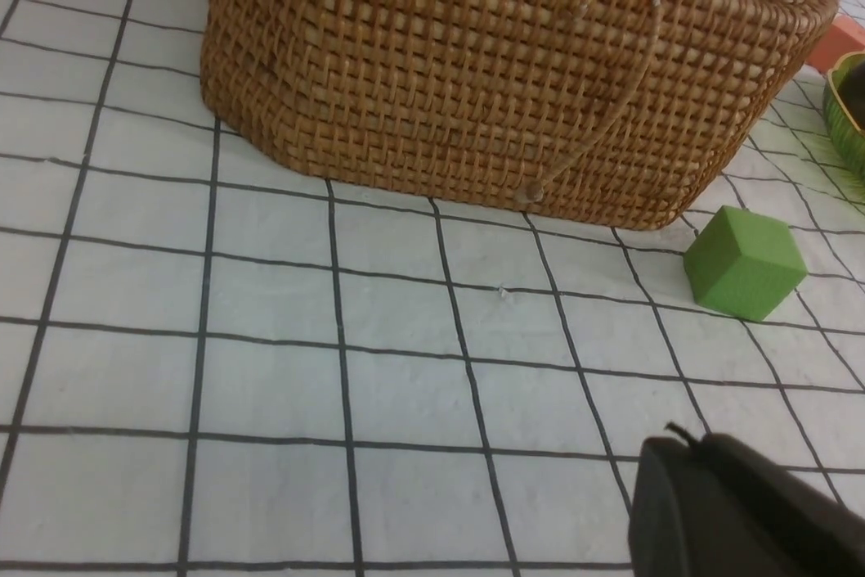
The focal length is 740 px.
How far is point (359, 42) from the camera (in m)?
0.277
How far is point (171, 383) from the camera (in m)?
0.227
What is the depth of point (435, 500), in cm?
22.6
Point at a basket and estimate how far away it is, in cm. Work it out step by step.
Pixel: (486, 97)
Edges: (215, 115), (760, 115)
Apparent size = 760 − 215 = 545 px
True size ≈ 23.9 cm
Depth = focal length × true size / apparent size = 740 × 23.9 / 545 = 32.5 cm
